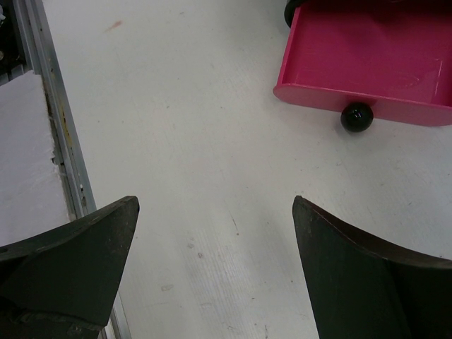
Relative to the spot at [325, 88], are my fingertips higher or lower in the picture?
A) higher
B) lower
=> B
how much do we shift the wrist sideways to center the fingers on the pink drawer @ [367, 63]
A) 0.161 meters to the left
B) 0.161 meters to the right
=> B
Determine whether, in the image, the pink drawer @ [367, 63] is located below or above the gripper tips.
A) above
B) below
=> A
